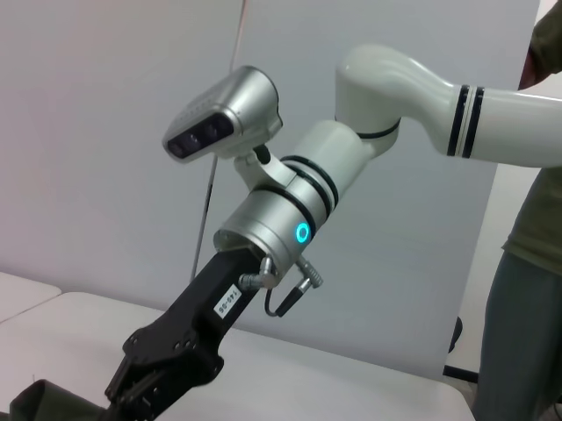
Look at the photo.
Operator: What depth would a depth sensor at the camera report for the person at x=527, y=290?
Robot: ~32.3 in.
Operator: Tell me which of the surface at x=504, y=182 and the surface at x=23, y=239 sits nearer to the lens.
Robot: The surface at x=23, y=239.
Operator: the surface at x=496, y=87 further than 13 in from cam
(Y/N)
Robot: Y.
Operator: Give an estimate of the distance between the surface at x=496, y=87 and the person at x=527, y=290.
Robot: ~12.4 in.
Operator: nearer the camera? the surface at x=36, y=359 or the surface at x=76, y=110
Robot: The surface at x=36, y=359.
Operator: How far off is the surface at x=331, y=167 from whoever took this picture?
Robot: ~17.6 in.
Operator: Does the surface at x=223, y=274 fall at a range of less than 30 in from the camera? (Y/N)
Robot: Y.
